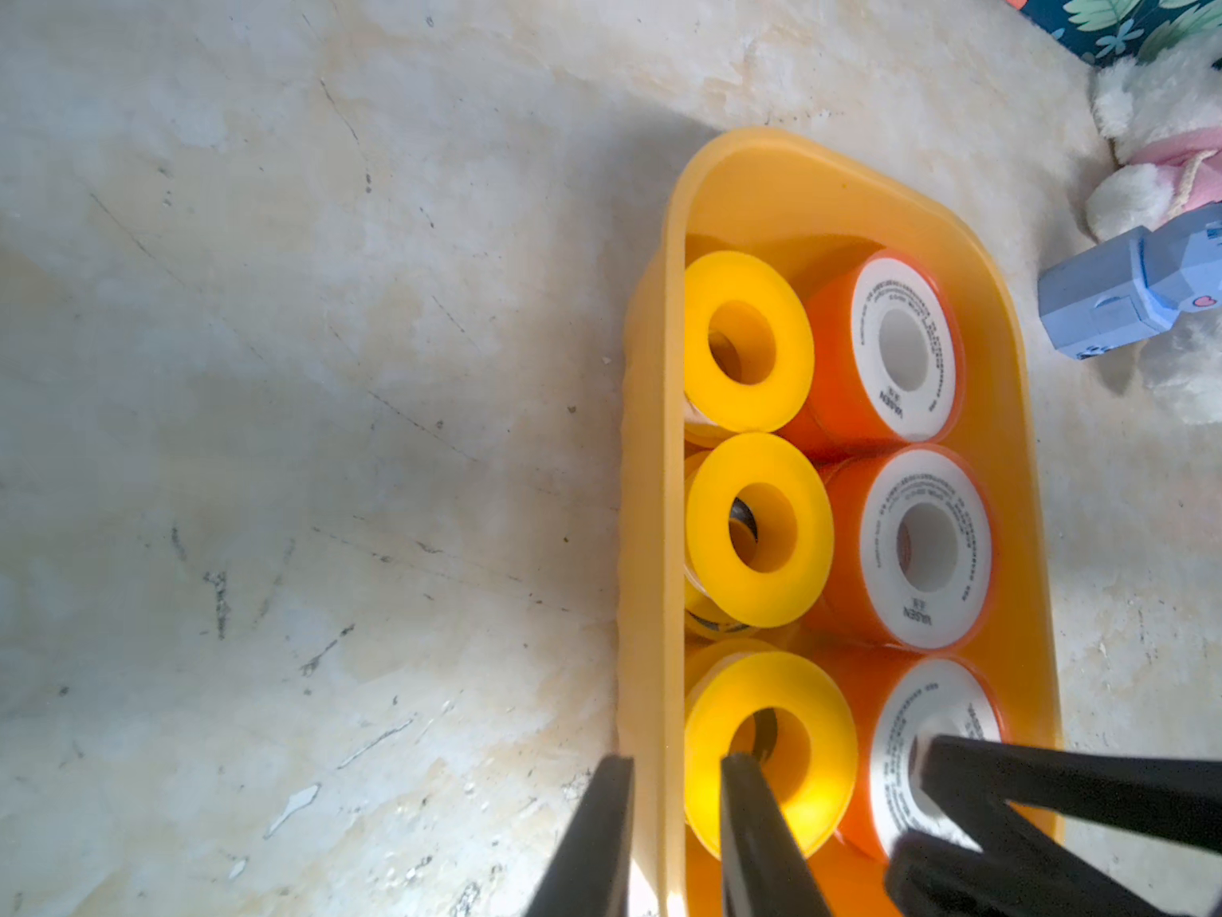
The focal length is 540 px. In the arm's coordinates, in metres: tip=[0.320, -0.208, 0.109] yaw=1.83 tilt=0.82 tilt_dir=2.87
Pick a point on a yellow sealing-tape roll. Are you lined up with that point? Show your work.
Yellow sealing-tape roll: at (749, 353)
Going straight down, the gripper lands at: (688, 779)
Offset right in the picture ≈ 0.053 m
Offset up in the picture ≈ 0.109 m
Picture right, in the arm's axes = (cos(yaw), sin(yaw)) = (cos(1.83), sin(1.83)) = (-0.256, 0.967)
Picture up, in the arm's axes = (-sin(yaw), cos(yaw)) = (-0.967, -0.256)
Move = offset right × picture right + offset up × picture up = 0.053 × (-0.256, 0.967) + 0.109 × (-0.967, -0.256) = (-0.119, 0.023) m
Target = tip + move = (0.320, -0.208) + (-0.119, 0.023) = (0.201, -0.185) m
Length of the move = √((-0.119)² + 0.023²) = 0.121 m
Lined up (within 0.02 m)? 0.121 ≥ 0.02, so no
